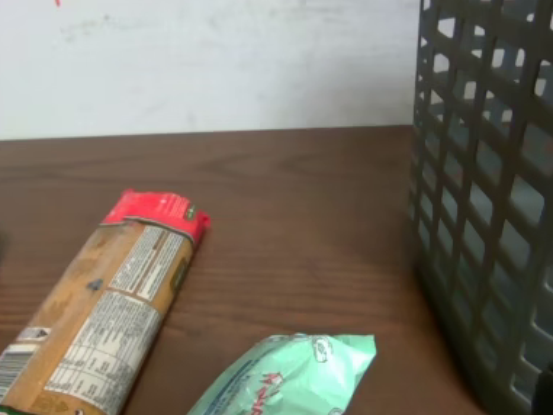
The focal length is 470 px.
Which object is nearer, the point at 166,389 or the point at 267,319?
the point at 166,389

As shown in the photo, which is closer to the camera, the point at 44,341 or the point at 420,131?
the point at 44,341

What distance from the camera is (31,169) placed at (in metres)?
0.53

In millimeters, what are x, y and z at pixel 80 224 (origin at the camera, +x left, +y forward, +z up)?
(188, 430, -16)

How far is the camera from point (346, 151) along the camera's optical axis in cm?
56.7

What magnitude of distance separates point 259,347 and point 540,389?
20.2cm

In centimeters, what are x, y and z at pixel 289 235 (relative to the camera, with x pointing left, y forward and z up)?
(-1.0, 42.1, -2.5)

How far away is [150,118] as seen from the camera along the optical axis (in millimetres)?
597

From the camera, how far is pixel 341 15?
555 mm

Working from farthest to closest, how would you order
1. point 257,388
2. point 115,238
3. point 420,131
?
point 115,238, point 420,131, point 257,388

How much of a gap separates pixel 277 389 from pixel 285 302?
12.4cm

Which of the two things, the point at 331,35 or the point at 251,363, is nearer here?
the point at 251,363

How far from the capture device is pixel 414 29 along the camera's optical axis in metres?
0.57

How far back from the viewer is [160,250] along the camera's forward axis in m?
0.35

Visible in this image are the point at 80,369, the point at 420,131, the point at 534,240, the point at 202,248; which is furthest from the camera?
the point at 202,248

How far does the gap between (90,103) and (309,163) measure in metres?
0.29

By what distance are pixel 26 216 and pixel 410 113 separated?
47.0 centimetres

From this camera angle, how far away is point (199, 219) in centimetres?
40.8

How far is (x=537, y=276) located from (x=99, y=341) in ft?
0.75

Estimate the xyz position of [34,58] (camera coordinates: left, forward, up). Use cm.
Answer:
(29.4, 54.5, 18.1)

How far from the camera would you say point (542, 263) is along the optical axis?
199 millimetres

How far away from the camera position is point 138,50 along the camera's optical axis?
1.811ft

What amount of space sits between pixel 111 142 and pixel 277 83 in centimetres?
22.3
